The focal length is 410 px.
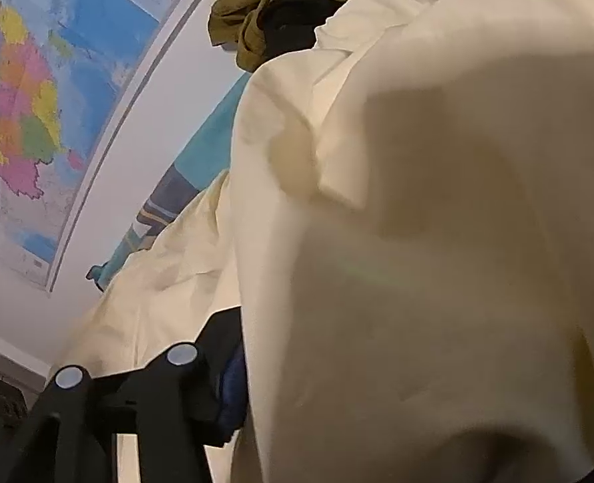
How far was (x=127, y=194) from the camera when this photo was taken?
61.6cm

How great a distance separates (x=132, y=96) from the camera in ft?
1.563

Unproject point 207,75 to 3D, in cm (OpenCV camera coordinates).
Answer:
(-11.0, -18.8, 44.8)

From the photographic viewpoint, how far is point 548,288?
0.062 meters

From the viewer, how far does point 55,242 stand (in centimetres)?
73.4

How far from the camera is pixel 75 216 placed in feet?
2.188

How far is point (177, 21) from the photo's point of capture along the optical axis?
39.7cm

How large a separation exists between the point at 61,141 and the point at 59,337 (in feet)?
2.613

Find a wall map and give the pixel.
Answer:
(11, 41)

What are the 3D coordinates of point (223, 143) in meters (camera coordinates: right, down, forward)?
(-0.089, -0.113, 0.479)

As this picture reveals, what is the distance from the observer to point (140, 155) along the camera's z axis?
1.814 feet

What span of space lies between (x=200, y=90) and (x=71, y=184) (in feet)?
1.016

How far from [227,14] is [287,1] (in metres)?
0.121

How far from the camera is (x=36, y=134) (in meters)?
0.531

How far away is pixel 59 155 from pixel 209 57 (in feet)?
1.029
